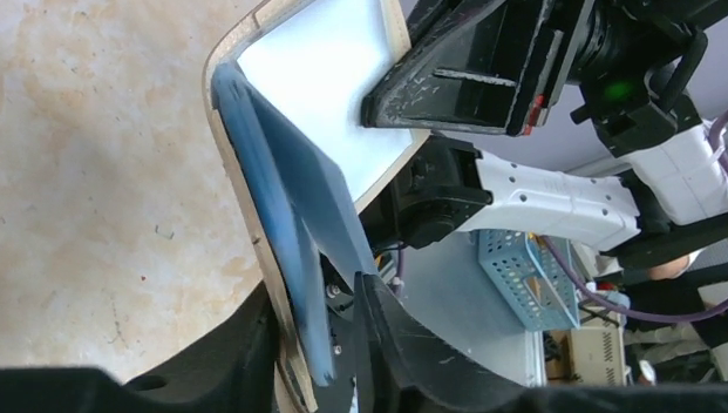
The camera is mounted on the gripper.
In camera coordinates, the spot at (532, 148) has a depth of 0.811 m.
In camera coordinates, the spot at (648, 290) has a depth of 3.737 m.
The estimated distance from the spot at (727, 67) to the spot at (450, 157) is 0.460 m.
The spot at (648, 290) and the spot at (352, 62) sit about 4.135 m from each other.
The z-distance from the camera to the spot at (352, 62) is 0.190 m.
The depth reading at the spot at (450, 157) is 0.451 m.
